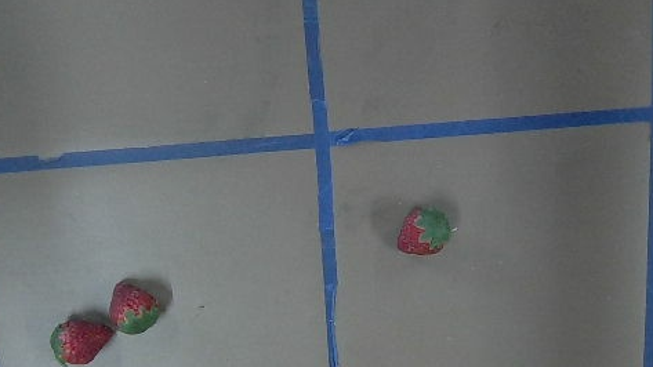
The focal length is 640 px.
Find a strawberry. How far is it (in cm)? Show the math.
Pixel: (76, 340)
Edge pixels: (57, 360), (95, 323)
Apparent span = sqrt((95 - 57)**2 + (360 - 323)**2) = 53 px
True span ~ 3.4 cm
Distance = focal length * true span / apparent span = 640 * 3.4 / 53 = 41.1 cm
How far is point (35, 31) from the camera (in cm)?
41.1
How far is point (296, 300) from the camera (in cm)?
45.7
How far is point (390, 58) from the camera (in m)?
0.428
